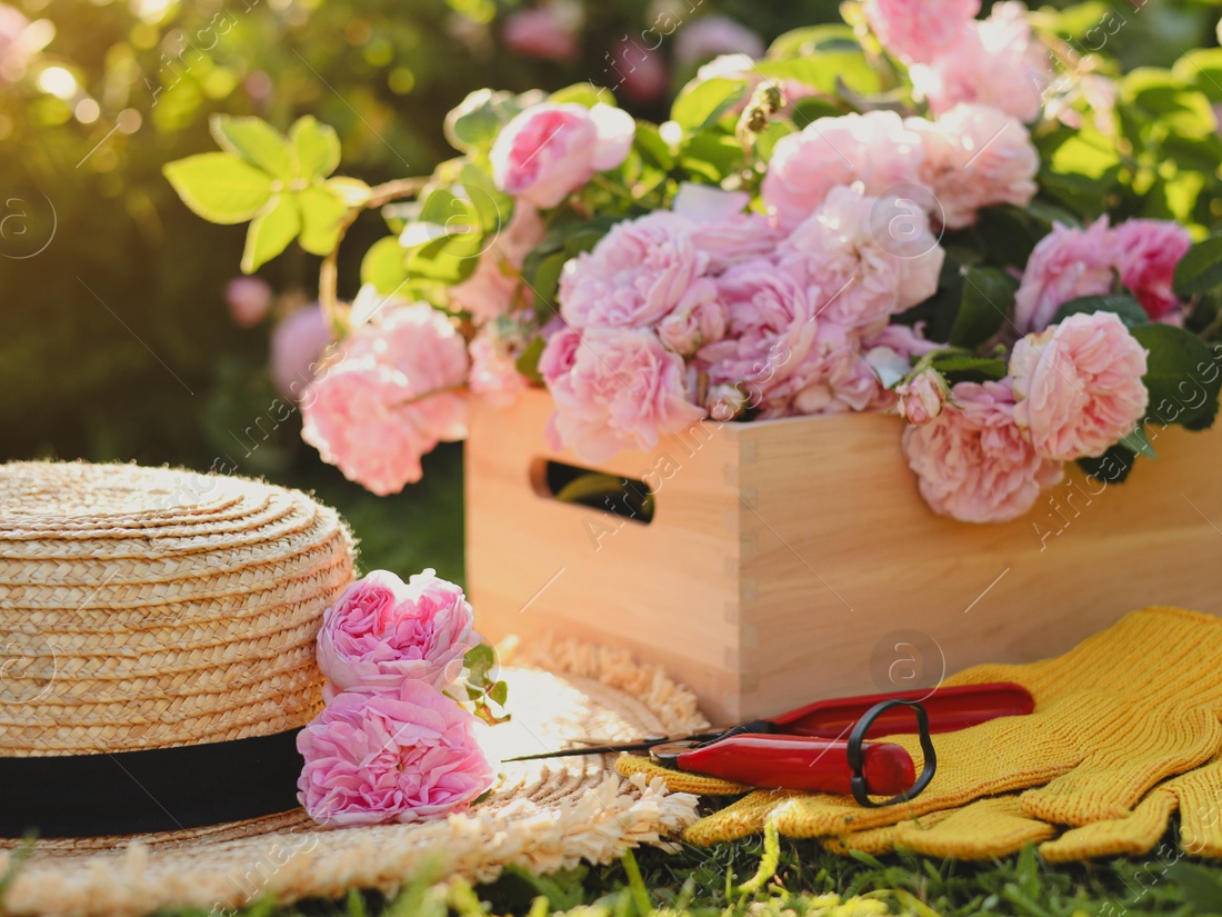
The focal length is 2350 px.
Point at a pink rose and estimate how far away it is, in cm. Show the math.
Location: (391, 758)
Endpoints: (303, 769), (480, 749)
Span in the image = sqrt((480 - 303)**2 + (769 - 749)**2) = 178 px
Actual span ~ 5.8 cm
Depth = focal length * actual span / span in the image = 2350 * 5.8 / 178 = 76.6 cm
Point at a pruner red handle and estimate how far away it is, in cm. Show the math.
Location: (901, 716)
Endpoints: (773, 723), (1032, 701)
Span in the image = sqrt((1032 - 773)**2 + (723 - 701)**2) = 260 px
Actual span ~ 9.5 cm
Depth = focal length * actual span / span in the image = 2350 * 9.5 / 260 = 85.9 cm
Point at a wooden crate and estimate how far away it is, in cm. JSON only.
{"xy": [892, 568], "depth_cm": 88.7}
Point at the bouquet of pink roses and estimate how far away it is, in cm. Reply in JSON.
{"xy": [862, 241], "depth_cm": 86.9}
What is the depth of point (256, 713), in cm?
77.6
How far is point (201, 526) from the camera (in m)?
0.770
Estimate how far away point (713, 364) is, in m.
0.870
